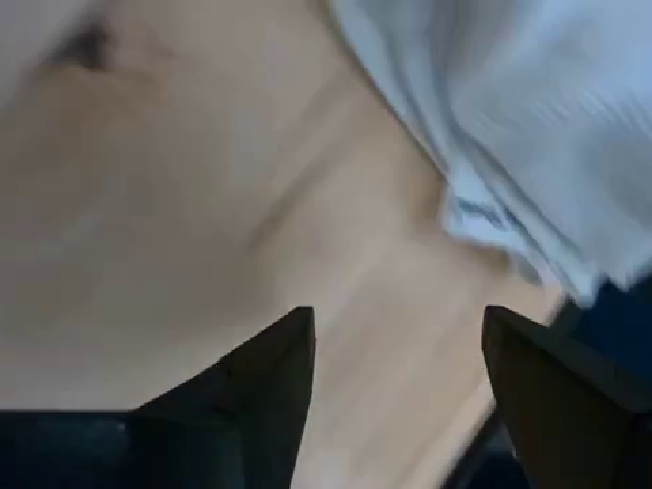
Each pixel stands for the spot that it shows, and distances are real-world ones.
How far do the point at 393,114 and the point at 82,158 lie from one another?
73mm

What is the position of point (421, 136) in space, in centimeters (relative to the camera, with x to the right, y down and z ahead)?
(2.6, -3.0, 11.9)

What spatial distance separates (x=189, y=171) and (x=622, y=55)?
0.325 feet

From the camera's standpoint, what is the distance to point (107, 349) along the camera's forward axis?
0.314 feet

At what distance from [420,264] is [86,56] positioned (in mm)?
99

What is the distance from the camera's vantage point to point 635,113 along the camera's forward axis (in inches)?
3.86

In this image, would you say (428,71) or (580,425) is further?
(428,71)

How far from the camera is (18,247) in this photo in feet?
0.27

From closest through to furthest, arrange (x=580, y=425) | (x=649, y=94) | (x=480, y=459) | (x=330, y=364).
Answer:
1. (x=580, y=425)
2. (x=649, y=94)
3. (x=330, y=364)
4. (x=480, y=459)

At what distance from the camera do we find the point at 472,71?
10.5cm

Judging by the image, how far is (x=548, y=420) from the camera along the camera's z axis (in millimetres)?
72

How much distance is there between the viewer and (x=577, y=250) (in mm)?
119

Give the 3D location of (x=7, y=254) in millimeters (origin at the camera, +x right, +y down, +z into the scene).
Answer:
(-58, 2, 83)

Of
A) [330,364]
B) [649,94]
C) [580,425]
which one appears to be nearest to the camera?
[580,425]

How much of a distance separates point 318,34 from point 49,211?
0.07 m

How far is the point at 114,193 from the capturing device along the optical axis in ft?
0.29

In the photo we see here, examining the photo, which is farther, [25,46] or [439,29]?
[439,29]

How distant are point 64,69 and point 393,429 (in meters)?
0.14

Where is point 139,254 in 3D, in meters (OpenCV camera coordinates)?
(-0.039, 0.002, 0.094)

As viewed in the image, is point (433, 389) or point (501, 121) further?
point (433, 389)

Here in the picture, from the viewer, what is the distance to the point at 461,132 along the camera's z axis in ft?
0.38

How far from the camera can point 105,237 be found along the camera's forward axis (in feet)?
0.29

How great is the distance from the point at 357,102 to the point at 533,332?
6.7 cm
